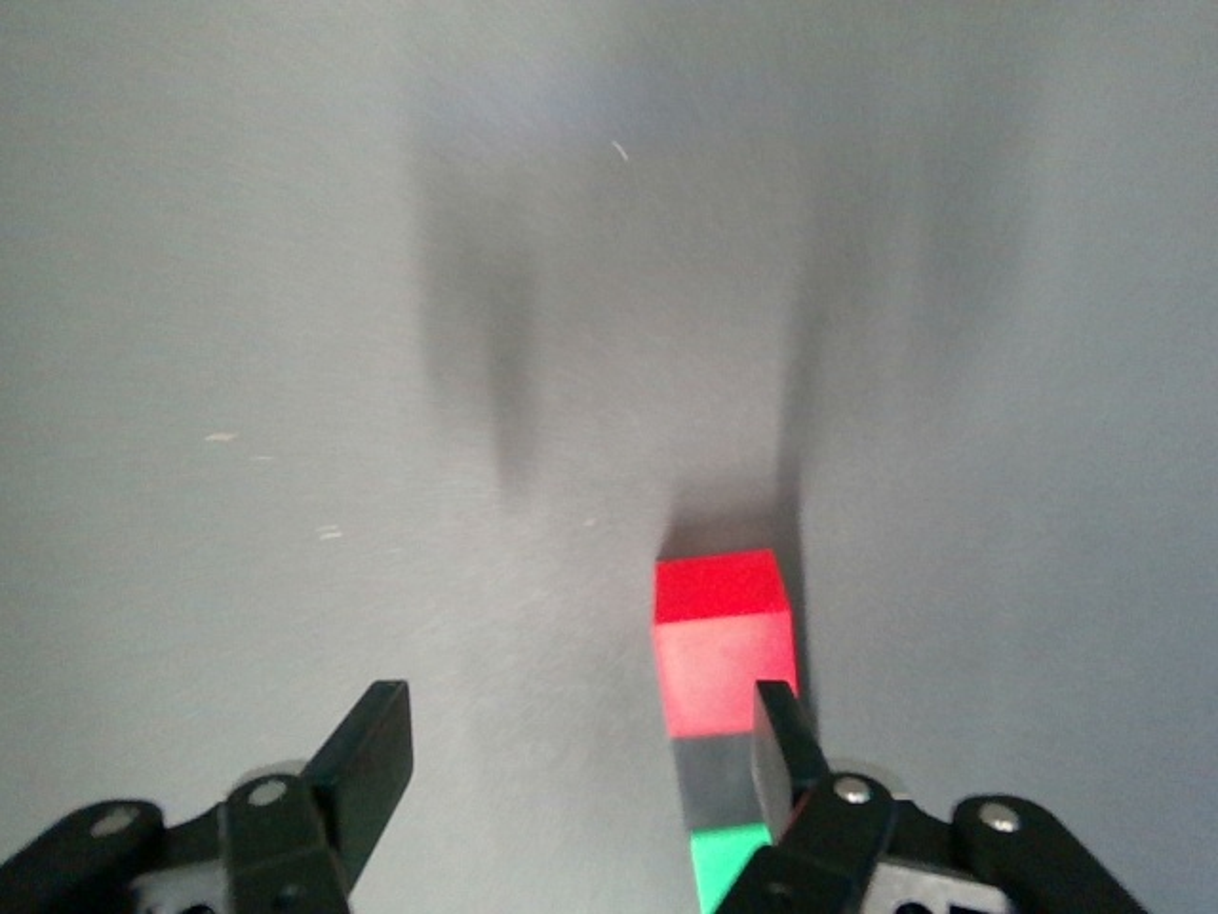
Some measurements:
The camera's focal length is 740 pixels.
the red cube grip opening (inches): 1.3
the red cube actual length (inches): 1.9
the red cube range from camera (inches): 7.1
